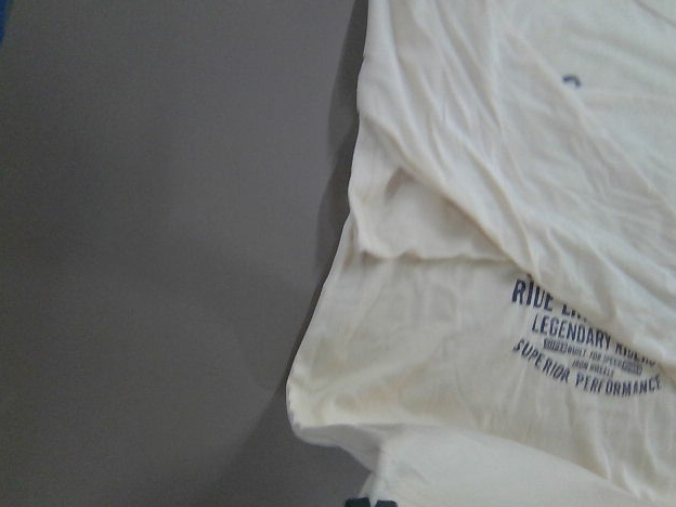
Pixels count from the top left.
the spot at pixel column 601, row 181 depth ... 35.1 cm
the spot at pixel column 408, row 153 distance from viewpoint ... 32.1 cm
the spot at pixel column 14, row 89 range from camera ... 26.4 cm
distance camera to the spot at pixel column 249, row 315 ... 29.5 cm
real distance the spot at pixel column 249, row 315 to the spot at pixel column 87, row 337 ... 8.8 cm
